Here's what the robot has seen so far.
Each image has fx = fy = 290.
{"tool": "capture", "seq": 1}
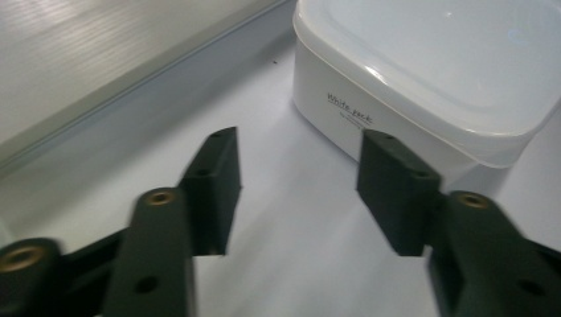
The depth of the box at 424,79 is 111 millimetres.
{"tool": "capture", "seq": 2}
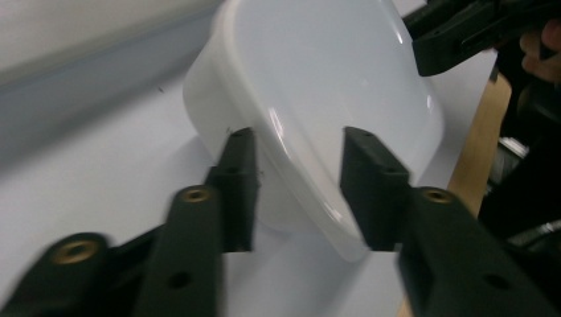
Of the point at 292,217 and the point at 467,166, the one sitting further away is the point at 467,166.
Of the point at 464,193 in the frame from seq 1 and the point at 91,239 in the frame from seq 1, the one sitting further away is the point at 91,239 in the frame from seq 1.
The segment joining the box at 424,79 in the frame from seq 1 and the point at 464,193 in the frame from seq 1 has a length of 54 millimetres.
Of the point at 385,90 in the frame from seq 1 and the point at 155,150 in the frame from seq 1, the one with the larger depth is the point at 155,150 in the frame from seq 1.
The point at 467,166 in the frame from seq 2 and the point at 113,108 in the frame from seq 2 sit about 290 millimetres from each other.
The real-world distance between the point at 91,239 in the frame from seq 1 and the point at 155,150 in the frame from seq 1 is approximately 53 millimetres.
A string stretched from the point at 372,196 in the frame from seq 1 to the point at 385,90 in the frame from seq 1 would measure 43 millimetres.
